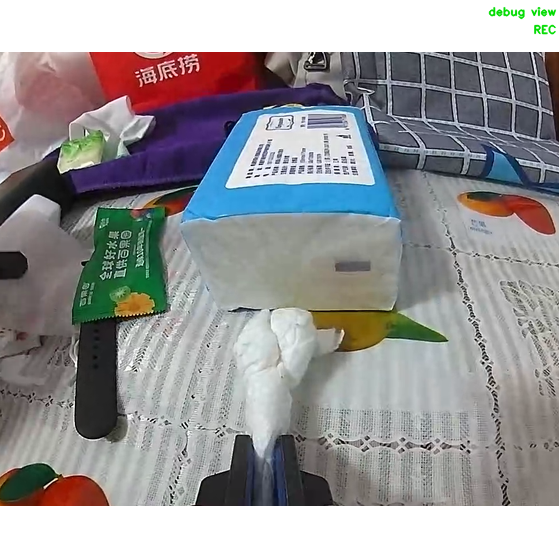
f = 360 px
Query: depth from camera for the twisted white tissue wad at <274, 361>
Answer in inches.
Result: 5.1
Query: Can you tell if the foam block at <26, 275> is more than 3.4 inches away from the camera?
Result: Yes.
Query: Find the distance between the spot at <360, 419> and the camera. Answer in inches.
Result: 4.9
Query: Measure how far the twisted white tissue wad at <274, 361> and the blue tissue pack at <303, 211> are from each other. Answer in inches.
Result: 2.3
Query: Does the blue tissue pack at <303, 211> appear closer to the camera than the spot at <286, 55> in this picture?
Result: Yes.
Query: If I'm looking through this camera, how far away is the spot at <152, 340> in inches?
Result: 6.6
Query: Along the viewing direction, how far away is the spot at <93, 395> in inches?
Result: 5.5
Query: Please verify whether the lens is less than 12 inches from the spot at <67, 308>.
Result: Yes.
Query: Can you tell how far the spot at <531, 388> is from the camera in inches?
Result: 4.8
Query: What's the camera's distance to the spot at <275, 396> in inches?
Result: 4.8
